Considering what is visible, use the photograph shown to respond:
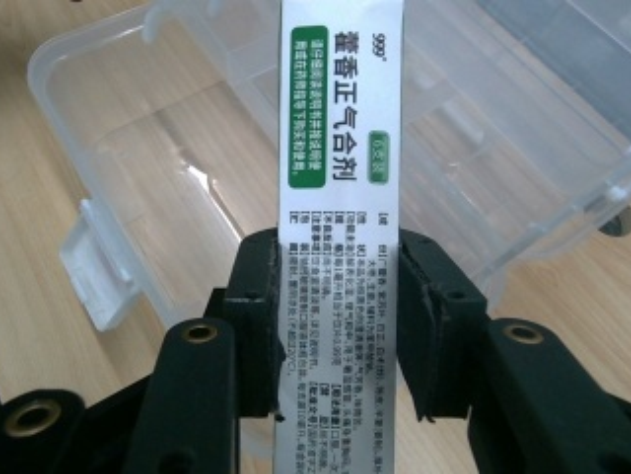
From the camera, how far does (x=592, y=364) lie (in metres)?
0.351

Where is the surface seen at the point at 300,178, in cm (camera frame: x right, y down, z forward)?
(-0.4, -1.3, 9.8)

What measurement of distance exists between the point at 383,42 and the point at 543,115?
1.378 ft

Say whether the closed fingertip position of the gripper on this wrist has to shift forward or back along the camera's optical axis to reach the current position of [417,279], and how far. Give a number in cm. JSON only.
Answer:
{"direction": "back", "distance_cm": 2.8}

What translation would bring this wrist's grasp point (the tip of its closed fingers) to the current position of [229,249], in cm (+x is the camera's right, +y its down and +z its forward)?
(-7.6, 0.4, 24.3)

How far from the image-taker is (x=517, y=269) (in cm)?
37.9

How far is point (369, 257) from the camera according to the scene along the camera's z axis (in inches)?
3.83

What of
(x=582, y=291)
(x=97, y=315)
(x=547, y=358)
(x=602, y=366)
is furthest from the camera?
(x=582, y=291)

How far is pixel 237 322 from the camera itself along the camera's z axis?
0.242 ft

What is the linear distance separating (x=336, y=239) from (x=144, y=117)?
1.193ft

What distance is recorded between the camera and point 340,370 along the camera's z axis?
9.7 centimetres

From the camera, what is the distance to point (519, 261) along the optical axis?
1.242ft

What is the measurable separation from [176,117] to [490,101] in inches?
12.58

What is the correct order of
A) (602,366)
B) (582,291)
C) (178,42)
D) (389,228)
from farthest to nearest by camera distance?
1. (178,42)
2. (582,291)
3. (602,366)
4. (389,228)

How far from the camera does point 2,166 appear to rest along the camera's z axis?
36.3 cm

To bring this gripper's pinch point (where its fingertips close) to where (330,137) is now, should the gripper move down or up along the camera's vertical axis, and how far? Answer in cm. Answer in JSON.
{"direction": "up", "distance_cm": 2.9}

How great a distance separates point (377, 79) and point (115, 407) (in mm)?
84

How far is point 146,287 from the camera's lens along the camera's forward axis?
0.239 meters

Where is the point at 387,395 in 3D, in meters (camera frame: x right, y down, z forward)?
(0.016, 0.036, 0.097)

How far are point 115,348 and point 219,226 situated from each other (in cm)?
12.5

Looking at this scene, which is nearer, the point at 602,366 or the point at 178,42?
the point at 602,366

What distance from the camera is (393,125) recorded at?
0.324ft

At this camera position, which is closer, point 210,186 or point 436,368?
point 436,368

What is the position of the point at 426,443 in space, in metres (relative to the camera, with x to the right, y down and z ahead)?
(0.080, 0.149, 0.312)

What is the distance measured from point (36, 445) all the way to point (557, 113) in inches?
20.19

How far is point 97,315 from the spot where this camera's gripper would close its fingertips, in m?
0.215

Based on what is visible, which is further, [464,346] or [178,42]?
[178,42]
